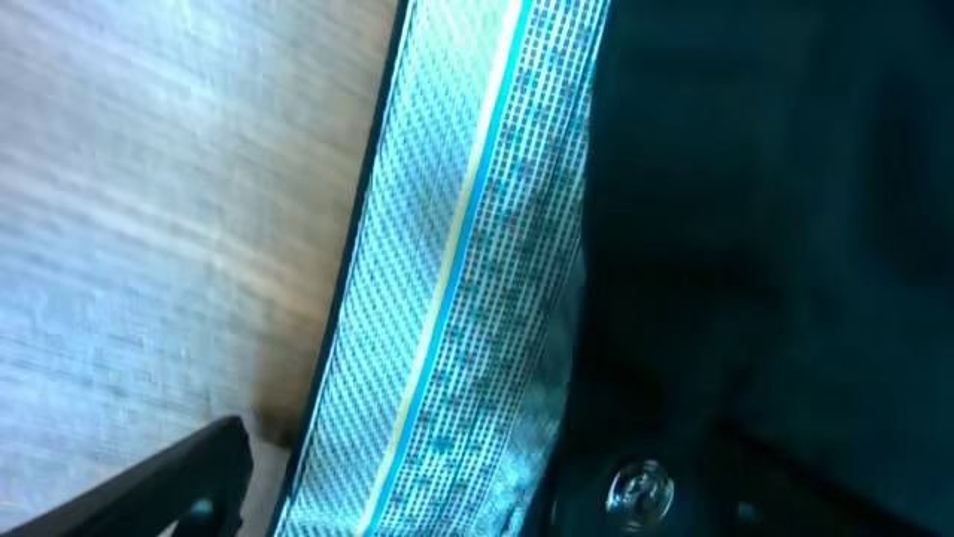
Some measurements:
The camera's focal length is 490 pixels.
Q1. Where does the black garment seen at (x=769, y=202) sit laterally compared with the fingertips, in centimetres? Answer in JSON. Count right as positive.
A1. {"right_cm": 6.5}

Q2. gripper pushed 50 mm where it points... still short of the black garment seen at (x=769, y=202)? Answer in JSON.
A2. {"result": false}

